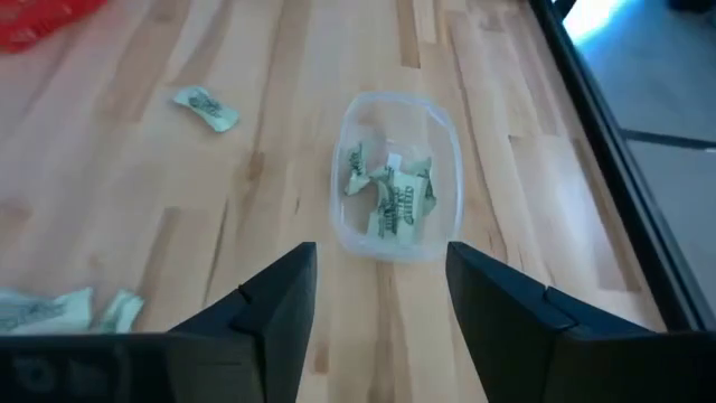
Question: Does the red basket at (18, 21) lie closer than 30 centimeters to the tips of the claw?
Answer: no

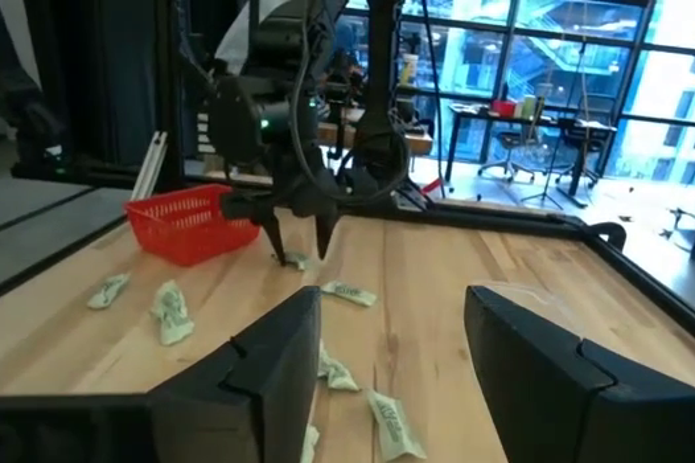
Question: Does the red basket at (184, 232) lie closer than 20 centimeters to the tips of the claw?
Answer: no

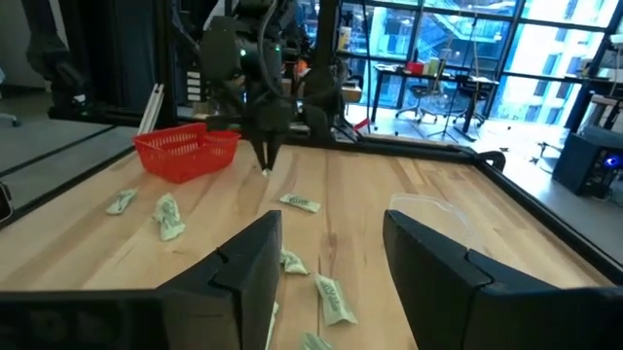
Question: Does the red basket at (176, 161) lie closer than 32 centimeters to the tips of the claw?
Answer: no

